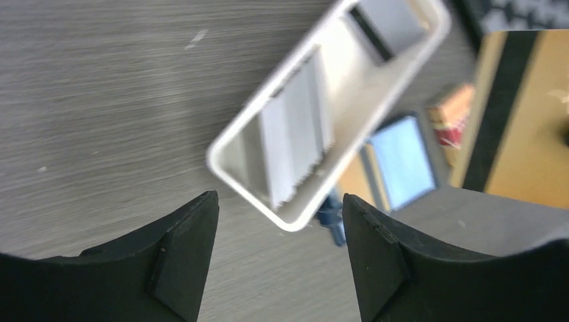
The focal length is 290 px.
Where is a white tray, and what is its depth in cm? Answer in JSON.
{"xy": [368, 85], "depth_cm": 32.7}
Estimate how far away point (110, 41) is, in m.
0.229
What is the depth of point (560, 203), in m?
0.142
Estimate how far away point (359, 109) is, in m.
0.299
